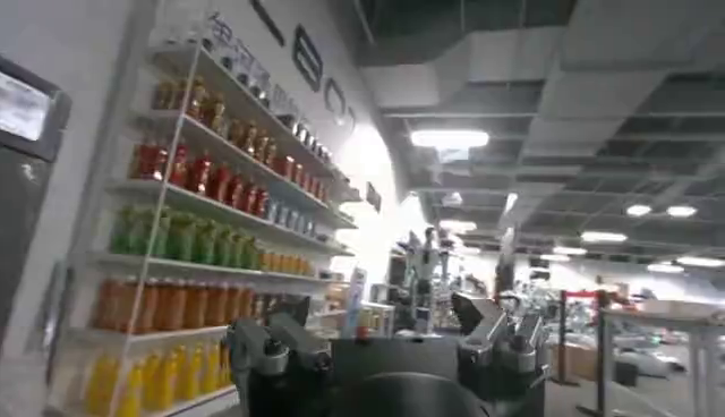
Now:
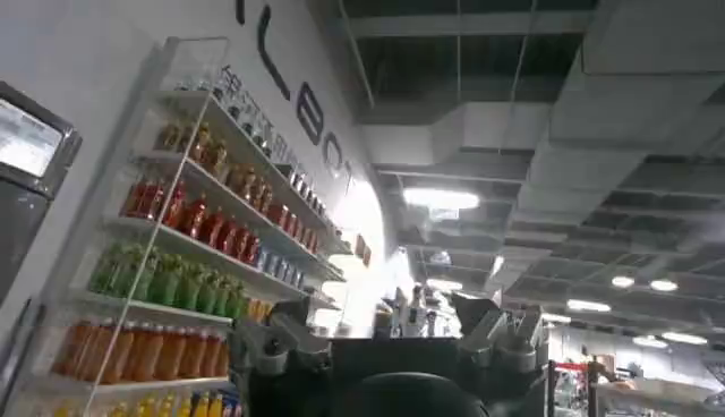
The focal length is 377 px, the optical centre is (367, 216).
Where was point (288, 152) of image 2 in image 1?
[288, 101]
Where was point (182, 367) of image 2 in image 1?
[208, 317]
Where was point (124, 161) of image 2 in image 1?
[123, 123]
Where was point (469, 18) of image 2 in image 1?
out of view
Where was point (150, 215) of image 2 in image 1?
[156, 175]
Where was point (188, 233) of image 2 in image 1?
[196, 191]
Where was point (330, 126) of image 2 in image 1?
[329, 71]
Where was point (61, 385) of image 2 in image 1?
[99, 337]
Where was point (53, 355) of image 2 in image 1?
[88, 310]
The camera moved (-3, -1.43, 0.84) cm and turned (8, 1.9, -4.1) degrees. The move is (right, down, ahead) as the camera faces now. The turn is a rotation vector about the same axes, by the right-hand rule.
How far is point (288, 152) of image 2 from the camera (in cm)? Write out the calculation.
Same point in image 1: (288, 101)
Lens distortion: small
Corrected for the turn = (288, 101) rotated by (-8, -1.9, 4.1) degrees = (284, 150)
Disparity in x = 284 − 288 = -4 px, too small to triangulate
Depth ≈ 330.3 cm
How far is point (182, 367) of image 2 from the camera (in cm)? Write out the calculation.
Same point in image 1: (208, 317)
Lens distortion: small
Corrected for the turn = (208, 317) rotated by (-8, -1.9, 4.1) degrees = (176, 365)
Disparity in x = 176 − 182 = -6 px, too small to triangulate
Depth ≈ 160.8 cm
